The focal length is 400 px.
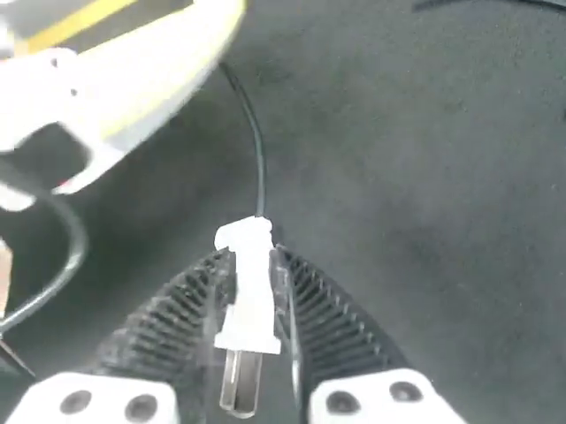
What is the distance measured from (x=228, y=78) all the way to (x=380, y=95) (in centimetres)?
9.1

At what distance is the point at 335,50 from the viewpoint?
0.234m

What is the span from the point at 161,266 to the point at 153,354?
17.7 cm

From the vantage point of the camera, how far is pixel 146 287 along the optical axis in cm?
25.9

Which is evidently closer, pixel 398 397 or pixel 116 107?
pixel 398 397

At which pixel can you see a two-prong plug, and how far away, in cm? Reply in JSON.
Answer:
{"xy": [251, 296], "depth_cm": 12.4}

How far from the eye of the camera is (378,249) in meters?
0.261

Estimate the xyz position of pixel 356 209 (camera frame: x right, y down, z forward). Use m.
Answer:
(0.050, 0.002, 0.255)

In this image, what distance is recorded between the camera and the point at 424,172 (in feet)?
0.826

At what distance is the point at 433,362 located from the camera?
11.03 inches

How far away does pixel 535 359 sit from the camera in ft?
0.927

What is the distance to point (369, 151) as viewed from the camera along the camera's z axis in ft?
0.812

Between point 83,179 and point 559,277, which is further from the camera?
point 559,277

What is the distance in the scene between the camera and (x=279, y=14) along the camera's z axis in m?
0.229

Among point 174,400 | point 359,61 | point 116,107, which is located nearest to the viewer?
point 174,400

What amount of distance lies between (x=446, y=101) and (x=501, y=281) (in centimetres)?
12.6

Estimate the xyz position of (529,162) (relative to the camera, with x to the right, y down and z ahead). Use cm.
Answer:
(15.8, -2.7, 25.3)

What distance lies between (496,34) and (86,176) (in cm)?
23.7
